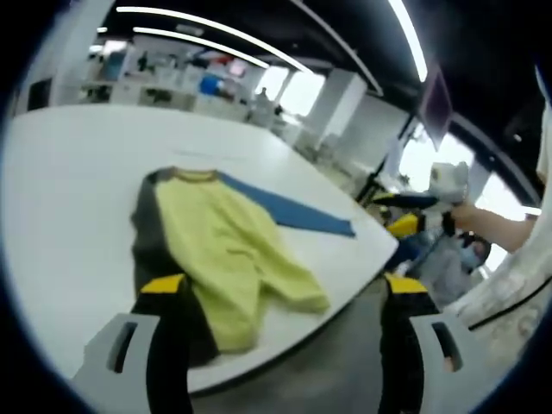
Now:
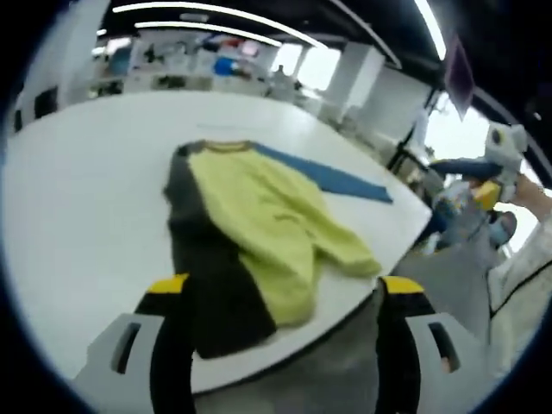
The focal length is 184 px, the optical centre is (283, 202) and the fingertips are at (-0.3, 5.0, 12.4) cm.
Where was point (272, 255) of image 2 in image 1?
[218, 288]
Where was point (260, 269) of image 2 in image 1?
[207, 299]
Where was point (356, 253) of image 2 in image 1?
[306, 289]
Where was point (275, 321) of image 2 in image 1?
[218, 346]
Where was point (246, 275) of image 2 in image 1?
[196, 303]
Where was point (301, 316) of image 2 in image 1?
[244, 344]
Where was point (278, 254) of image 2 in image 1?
[224, 288]
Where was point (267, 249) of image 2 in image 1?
[215, 282]
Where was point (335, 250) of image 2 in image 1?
[284, 286]
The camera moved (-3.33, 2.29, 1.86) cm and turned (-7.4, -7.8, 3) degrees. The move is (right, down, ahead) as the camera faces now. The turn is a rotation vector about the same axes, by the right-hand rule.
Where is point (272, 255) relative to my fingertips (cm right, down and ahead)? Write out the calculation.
Same point in image 1: (218, 288)
Lens distortion: too large to triangulate
Depth by eye: about 19.9 cm
Right of the camera: about -1.2 cm
Down from the camera: about 5.9 cm
From the fingertips = (right, down, depth) - fingertips = (-1.2, 5.9, 19.9) - (-0.3, 5.0, 12.4) = (-0.9, 0.9, 7.5) cm
Would closing now pinch that exact spot? no
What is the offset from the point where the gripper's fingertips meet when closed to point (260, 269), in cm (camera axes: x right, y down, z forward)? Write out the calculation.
Same point in image 1: (207, 299)
Lens distortion: too large to triangulate
Depth by eye: about 20.5 cm
Right of the camera: about -2.7 cm
Down from the camera: about 7.9 cm
From the fingertips = (right, down, depth) - fingertips = (-2.7, 7.9, 20.5) - (-0.3, 5.0, 12.4) = (-2.4, 2.9, 8.1) cm
Would closing now pinch that exact spot? no
